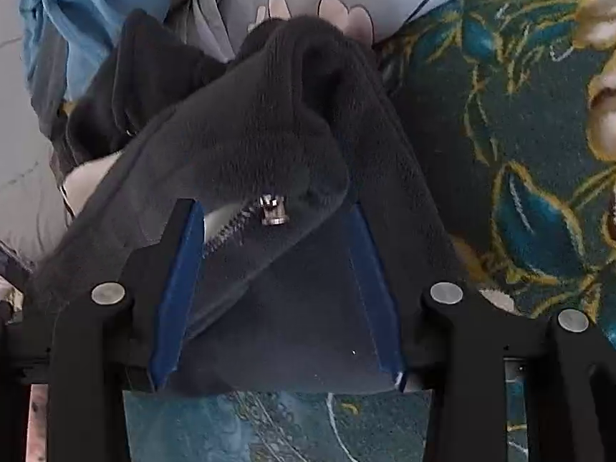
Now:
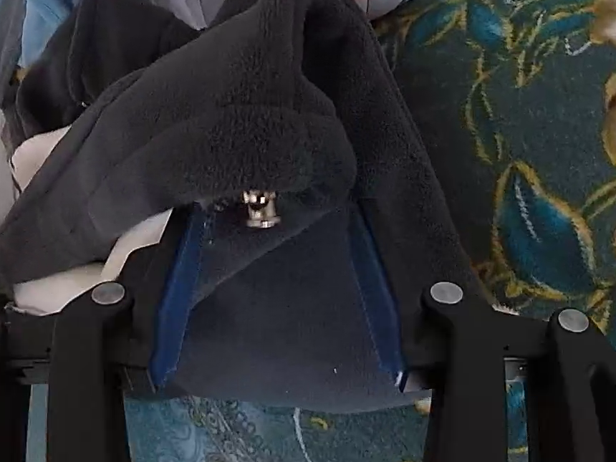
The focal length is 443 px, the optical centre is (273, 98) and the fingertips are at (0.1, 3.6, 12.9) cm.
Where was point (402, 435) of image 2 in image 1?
[421, 415]
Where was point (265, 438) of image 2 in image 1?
[302, 426]
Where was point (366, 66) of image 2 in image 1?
[359, 92]
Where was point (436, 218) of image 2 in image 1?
[429, 222]
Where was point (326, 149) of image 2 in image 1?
[320, 163]
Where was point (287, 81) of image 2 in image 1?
[287, 111]
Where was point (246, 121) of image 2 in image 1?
[257, 145]
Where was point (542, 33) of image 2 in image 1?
[529, 43]
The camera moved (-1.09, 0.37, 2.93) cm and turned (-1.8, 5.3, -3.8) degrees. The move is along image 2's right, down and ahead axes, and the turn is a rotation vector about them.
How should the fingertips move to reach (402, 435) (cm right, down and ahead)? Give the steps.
Same point in image 1: (421, 415)
Lens distortion: large, but it has little effect on this depth
With the camera's turn undone = (421, 415) rotated by (1.8, -5.3, 3.8) degrees = (354, 395)
Shift in x = 354 − 402 = -48 px
Pixels from centre = 354 − 273 = 81 px
Depth = (focal length × move right − pixels from centre × move ahead) / shift = (443 × (-1.09) − 81 × 2.93) / (-48) = (-482.87 − 237.33) / (-48) = -720.2 / (-48) = 15.0 cm
Right of the camera ≈ 5.8 cm
Down from the camera ≈ 15.2 cm
From the fingertips = (right, down, depth) − fingertips = (5.8, 15.2, 15.0) − (0.1, 3.6, 12.9) = (5.7, 11.6, 2.1) cm
If I closed now, would that point be between the fingertips? no
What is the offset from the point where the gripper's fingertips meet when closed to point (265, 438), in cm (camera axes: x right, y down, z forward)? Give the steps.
Same point in image 1: (302, 426)
Lens distortion: too large to triangulate
Depth by eye ≈ 19.6 cm
Right of the camera ≈ -0.5 cm
Down from the camera ≈ 19.3 cm
From the fingertips = (right, down, depth) − fingertips = (-0.5, 19.3, 19.6) − (0.1, 3.6, 12.9) = (-0.6, 15.7, 6.7) cm
If I closed now, would that point be between the fingertips? no
